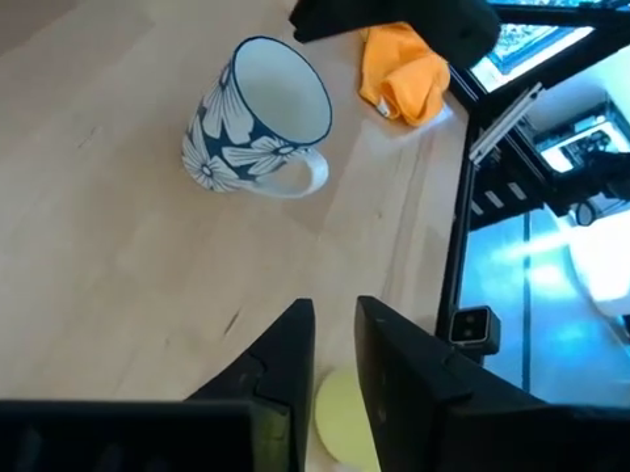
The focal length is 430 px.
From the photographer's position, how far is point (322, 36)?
0.295 m

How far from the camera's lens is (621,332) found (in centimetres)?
326.2

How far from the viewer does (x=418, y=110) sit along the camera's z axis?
1.909ft

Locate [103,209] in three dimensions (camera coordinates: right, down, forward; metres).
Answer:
(-0.150, -0.019, 0.290)

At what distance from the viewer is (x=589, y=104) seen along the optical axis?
3507 millimetres

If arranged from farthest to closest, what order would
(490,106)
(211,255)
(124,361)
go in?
(490,106) > (211,255) > (124,361)

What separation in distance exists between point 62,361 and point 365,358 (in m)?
0.235

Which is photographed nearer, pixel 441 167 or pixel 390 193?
pixel 390 193

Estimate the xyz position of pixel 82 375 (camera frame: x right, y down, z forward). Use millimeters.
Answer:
(-143, 86, 250)

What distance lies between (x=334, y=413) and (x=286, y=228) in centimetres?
16.5

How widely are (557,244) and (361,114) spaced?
3060 millimetres

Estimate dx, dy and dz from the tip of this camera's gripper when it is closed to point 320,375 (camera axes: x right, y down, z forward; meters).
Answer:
(0.002, 0.101, 0.258)

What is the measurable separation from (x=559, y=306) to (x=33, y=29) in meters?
3.108

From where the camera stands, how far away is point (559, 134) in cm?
356.0

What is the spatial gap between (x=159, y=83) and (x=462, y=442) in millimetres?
374

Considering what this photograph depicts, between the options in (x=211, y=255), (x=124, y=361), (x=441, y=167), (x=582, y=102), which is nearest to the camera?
(x=124, y=361)

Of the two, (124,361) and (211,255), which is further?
(211,255)

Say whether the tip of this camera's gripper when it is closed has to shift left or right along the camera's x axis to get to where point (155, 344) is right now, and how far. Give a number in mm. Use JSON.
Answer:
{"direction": "left", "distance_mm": 113}

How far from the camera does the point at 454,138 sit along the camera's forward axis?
68.3cm

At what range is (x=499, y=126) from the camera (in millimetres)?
685

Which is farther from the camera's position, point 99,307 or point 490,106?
point 490,106

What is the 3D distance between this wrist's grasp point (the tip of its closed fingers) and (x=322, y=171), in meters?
0.208

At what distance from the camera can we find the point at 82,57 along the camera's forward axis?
31.6cm

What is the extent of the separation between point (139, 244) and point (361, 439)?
0.236 meters

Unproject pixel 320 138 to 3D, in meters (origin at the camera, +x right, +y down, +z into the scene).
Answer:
(0.004, -0.068, 0.299)

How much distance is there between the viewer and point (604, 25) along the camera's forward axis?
0.620m

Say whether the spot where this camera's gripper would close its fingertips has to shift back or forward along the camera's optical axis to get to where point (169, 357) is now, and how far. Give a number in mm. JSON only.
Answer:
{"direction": "forward", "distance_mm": 178}
